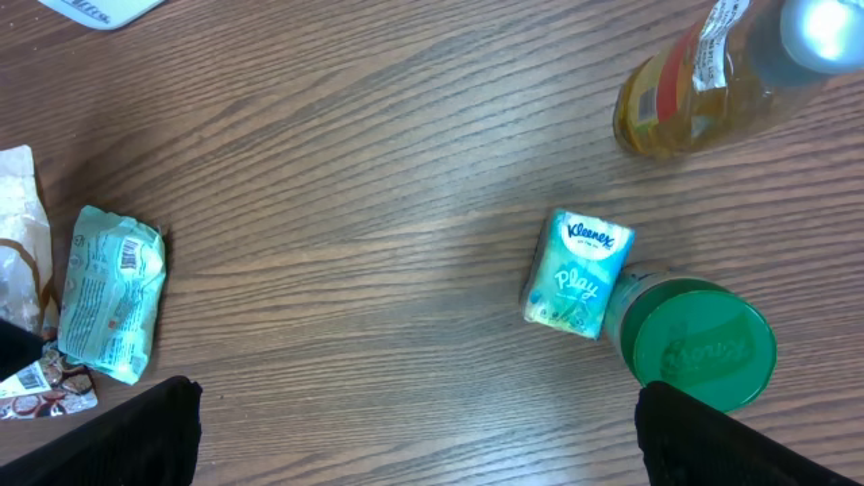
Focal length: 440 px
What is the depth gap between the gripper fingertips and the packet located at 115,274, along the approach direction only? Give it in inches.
8.8 in
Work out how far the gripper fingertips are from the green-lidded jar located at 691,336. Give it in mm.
177 mm
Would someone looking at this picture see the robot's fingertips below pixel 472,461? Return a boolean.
False
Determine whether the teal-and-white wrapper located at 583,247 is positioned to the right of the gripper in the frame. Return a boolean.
True
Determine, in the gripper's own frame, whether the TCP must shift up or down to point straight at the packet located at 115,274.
Down
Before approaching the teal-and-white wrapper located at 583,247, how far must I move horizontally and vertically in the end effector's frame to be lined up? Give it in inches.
Right by 3.7 in / down by 1.7 in
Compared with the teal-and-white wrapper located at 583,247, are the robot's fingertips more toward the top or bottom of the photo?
Bottom
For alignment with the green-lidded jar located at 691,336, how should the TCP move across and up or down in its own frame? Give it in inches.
Right by 5.1 in / down by 2.4 in
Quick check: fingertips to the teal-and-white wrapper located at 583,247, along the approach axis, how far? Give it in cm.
16.9 cm
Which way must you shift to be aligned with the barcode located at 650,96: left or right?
Right
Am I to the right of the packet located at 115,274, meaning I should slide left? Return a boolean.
True
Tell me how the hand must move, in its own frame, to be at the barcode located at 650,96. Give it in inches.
Right by 4.4 in / up by 1.8 in / forward by 6.3 in
